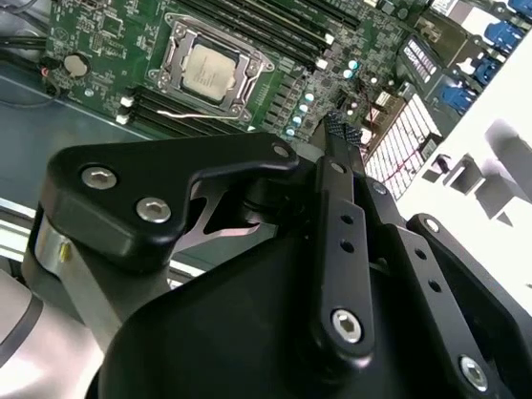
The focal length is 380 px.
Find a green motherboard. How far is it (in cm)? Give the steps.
Position in the image: (183, 38)
Edge pixels: (48, 40), (405, 40)
Size in the image = 405 - 48 = 357 px
Real size ≈ 31.9 cm
Depth = focal length * real size / size in the image = 380 * 31.9 / 357 = 34.0 cm
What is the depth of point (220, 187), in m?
0.096
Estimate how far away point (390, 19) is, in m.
0.319
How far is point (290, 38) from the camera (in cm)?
32.7
